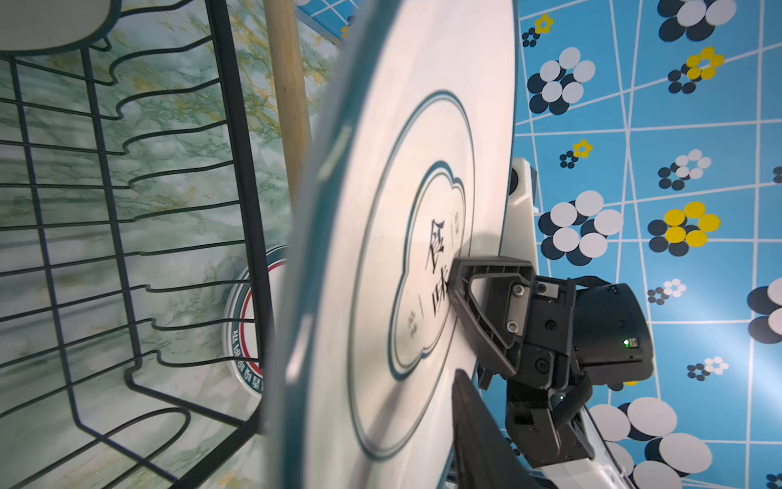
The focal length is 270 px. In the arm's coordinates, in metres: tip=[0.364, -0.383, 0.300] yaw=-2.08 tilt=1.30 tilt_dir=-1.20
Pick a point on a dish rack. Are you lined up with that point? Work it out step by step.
Dish rack: pixel (245, 426)
Where the gripper would land, going straight down: (405, 385)
Gap right in the picture: about -0.025 m
Gap up in the picture: about -0.009 m
Picture right, in the arm's axes = (cos(yaw), sin(yaw)) = (cos(-2.08), sin(-2.08)) = (-0.487, -0.873)
Picture up, in the arm's axes = (-sin(yaw), cos(yaw)) = (0.873, -0.487)
Move = gap right * picture right + gap up * picture up = -0.025 * (-0.487, -0.873) + (-0.009) * (0.873, -0.487) = (0.004, 0.026) m
Goal = tip + move = (0.364, -0.383) + (0.004, 0.026) = (0.368, -0.357) m
Distance to move = sqrt(0.004^2 + 0.026^2) = 0.026 m
Lined up (within 0.02 m)? 0.026 >= 0.02, so no
